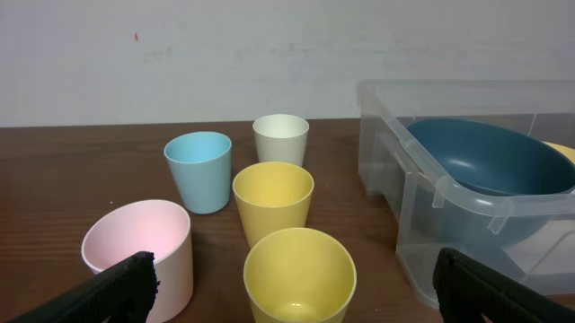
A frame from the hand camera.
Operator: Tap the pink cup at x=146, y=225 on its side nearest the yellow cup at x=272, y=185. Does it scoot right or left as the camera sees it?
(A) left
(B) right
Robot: A
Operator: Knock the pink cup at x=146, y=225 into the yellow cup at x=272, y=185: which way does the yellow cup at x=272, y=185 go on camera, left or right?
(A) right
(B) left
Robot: A
